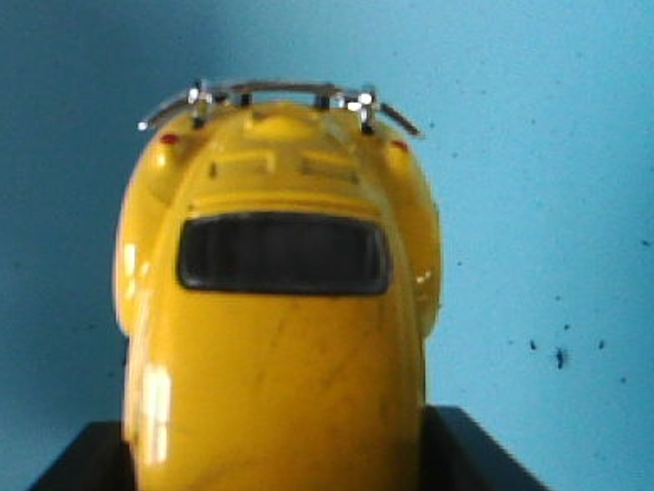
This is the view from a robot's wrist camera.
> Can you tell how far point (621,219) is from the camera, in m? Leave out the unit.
0.212
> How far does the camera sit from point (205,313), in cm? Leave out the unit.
10.1
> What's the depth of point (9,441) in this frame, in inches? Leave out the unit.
8.1
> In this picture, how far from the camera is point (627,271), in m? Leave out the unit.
0.211
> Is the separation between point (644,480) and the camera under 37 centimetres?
yes
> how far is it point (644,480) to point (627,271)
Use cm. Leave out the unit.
5.2
